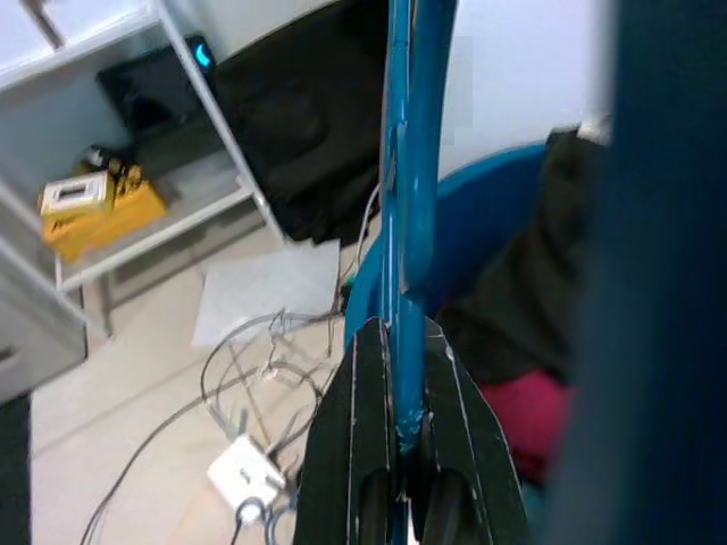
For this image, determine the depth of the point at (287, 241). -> 120.8 centimetres or so.
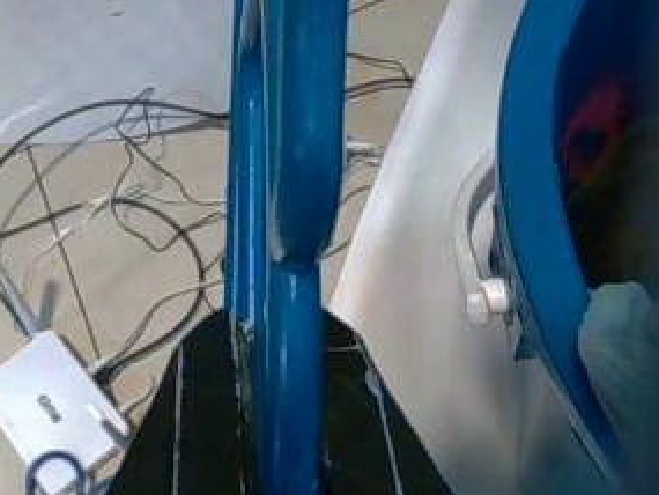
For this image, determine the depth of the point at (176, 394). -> 8.6 centimetres or so.
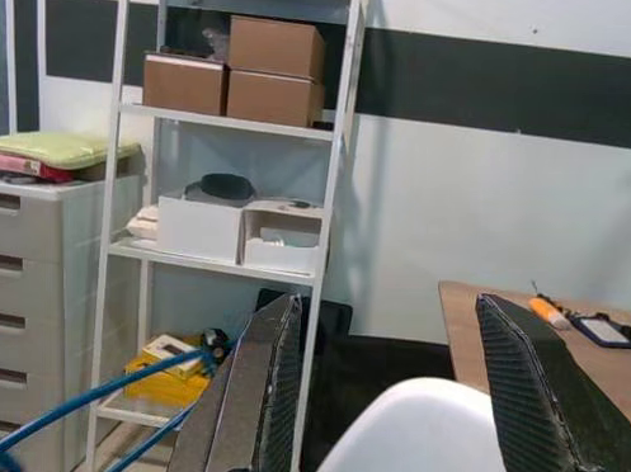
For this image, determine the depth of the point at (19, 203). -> 115.0 centimetres or so.
